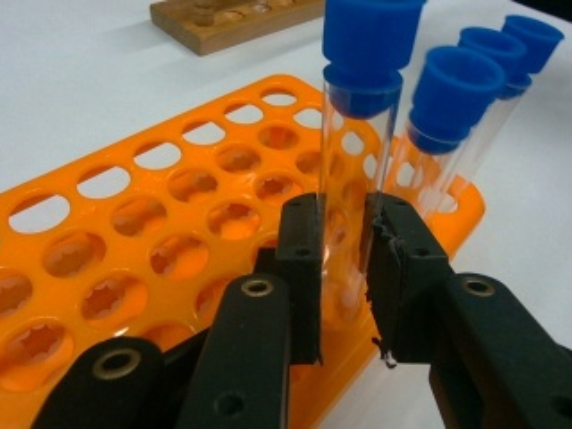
estimated 3D distance, pixel (x=513, y=133) to pixel (x=215, y=302):
0.255 m.
depth to pixel (x=513, y=133):
0.272 m.
camera depth of pixel (x=47, y=49):
0.290 m.
